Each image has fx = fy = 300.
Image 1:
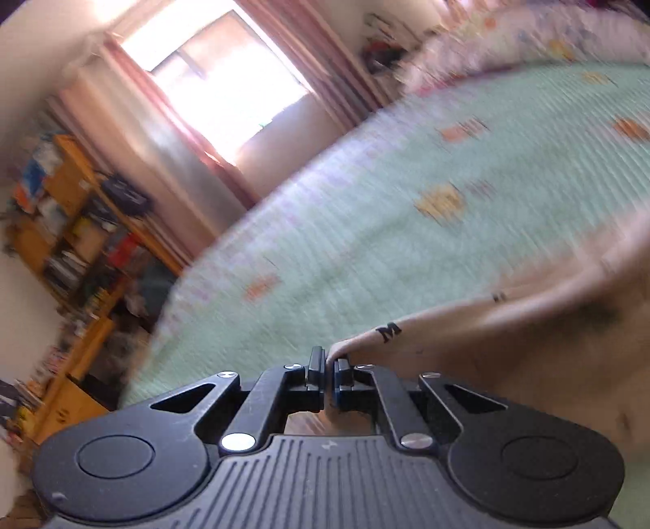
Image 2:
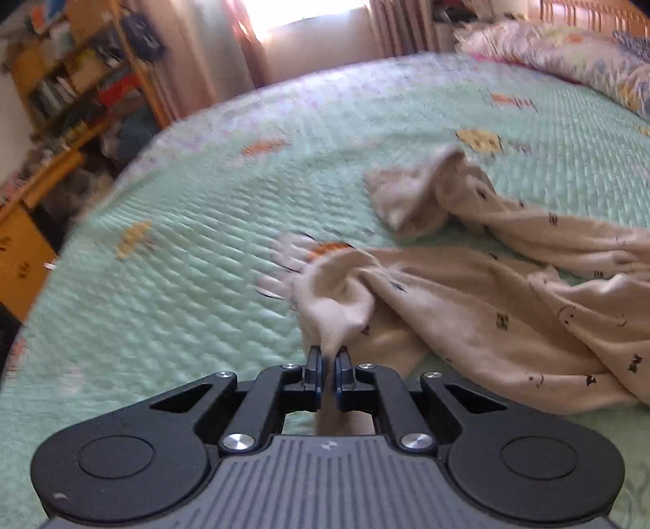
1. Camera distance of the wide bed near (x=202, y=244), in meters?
Maybe 0.36 meters.
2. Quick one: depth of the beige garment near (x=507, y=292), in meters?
The camera is 0.19 meters from the beige garment near (x=507, y=292).
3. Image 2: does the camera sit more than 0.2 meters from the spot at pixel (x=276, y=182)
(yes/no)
Yes
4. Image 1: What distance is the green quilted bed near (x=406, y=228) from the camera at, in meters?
0.45 meters or so.
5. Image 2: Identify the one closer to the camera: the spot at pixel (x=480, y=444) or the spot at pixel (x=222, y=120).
The nearer one is the spot at pixel (x=480, y=444).
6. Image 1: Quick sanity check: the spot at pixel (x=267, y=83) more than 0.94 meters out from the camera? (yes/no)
Yes
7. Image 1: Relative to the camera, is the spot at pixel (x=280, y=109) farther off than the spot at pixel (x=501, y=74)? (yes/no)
Yes
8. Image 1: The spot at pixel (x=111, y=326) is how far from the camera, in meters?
Looks like 1.54 meters.
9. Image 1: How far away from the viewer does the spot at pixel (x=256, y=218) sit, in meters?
About 1.30 meters from the camera.
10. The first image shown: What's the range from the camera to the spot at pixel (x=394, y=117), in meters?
Roughly 1.16 meters from the viewpoint.
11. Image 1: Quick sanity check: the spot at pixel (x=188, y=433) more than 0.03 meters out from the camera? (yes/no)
Yes
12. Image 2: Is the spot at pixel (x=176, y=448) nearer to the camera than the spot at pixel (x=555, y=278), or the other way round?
That would be the spot at pixel (x=176, y=448).
